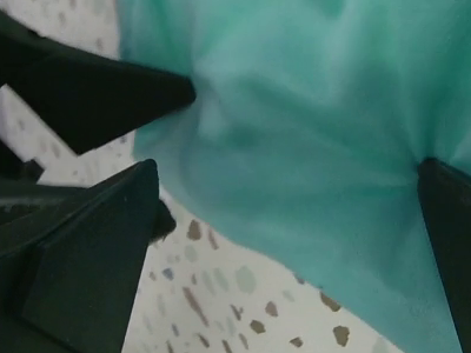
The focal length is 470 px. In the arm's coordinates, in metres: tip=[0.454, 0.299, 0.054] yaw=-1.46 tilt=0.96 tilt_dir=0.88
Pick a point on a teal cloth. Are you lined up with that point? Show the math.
Teal cloth: pixel (377, 0)
Where the gripper would land if it went straight down: (339, 154)
Gap right in the picture: about 0.015 m
Gap up in the picture: about 0.054 m
Picture right, in the arm's axes = (cos(yaw), sin(yaw)) = (cos(-1.46), sin(-1.46)) = (0.111, -0.994)
Picture up, in the arm's axes = (-sin(yaw), cos(yaw)) = (0.994, 0.111)
Move = gap right * picture right + gap up * picture up = 0.015 * (0.111, -0.994) + 0.054 * (0.994, 0.111) = (0.055, -0.009) m
New position = tip + move = (0.454, 0.299) + (0.055, -0.009) = (0.509, 0.290) m
Length of the move = sqrt(0.055^2 + (-0.009)^2) = 0.056 m
Lined up (within 0.02 m)? 0.056 >= 0.02, so no
